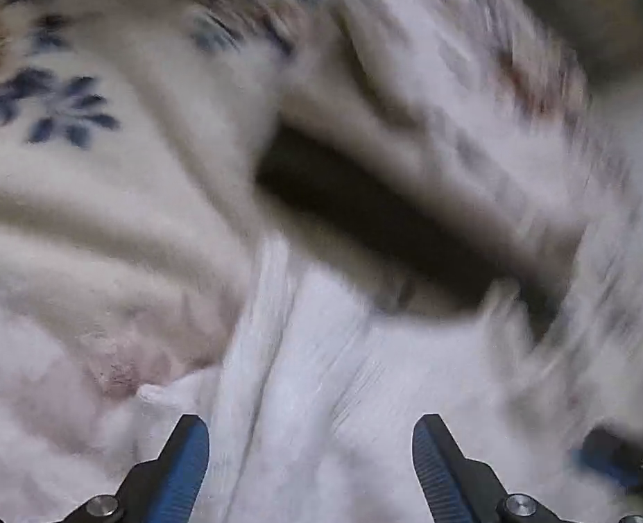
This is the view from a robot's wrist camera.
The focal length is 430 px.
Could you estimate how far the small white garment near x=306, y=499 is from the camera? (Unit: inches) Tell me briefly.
The small white garment near x=306, y=499 is at a depth of 8.0 inches.

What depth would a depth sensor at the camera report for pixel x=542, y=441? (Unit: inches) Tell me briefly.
The distance from the camera to pixel x=542, y=441 is 14.4 inches.

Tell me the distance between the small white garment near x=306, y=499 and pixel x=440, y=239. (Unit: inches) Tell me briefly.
Measured point to point, the small white garment near x=306, y=499 and pixel x=440, y=239 are 8.1 inches apart.

